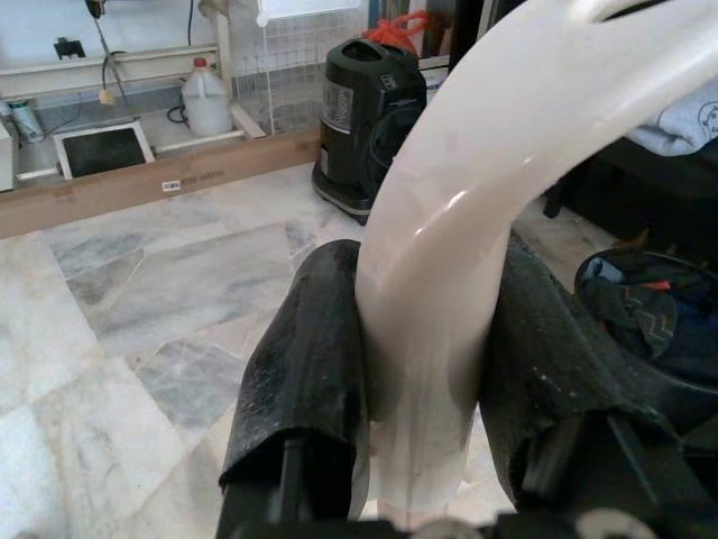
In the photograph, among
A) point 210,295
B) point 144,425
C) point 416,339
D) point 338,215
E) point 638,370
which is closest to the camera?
point 416,339

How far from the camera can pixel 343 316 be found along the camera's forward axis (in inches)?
2.64

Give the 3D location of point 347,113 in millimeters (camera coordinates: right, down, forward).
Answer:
(-40, -374, 1167)

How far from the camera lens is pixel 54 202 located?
4.002 ft

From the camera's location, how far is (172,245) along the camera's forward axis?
3.944 feet

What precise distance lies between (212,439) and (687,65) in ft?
2.900

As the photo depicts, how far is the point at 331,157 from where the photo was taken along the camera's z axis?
126.6 centimetres

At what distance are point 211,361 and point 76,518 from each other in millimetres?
328

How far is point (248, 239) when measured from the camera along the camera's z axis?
4.041ft

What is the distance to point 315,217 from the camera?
1314mm

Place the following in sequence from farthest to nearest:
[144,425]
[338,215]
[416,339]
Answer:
[338,215] > [144,425] > [416,339]

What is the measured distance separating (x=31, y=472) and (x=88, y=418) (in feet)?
0.357

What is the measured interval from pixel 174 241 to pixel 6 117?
78.6cm

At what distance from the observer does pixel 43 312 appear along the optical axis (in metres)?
1.019

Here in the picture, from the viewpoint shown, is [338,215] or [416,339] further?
[338,215]

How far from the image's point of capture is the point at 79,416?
2.764 ft

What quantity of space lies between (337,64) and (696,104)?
0.762 m

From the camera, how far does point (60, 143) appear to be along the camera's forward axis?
4.498ft

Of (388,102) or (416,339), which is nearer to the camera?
(416,339)

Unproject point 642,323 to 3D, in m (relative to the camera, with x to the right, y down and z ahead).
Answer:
(0.431, 0.098, 0.708)

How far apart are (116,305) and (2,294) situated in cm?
27.2

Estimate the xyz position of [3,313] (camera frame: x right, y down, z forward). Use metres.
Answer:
(-0.799, 0.119, 1.013)

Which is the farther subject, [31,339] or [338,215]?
[338,215]
